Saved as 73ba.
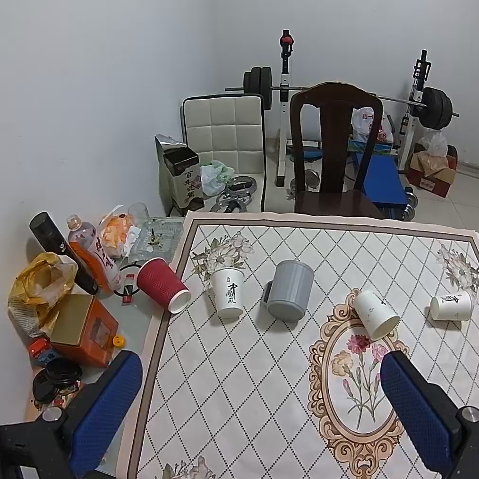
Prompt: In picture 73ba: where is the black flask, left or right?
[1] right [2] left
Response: [2]

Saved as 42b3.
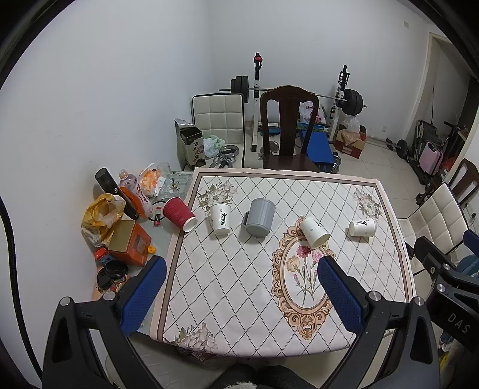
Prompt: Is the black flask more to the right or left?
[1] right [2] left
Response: [2]

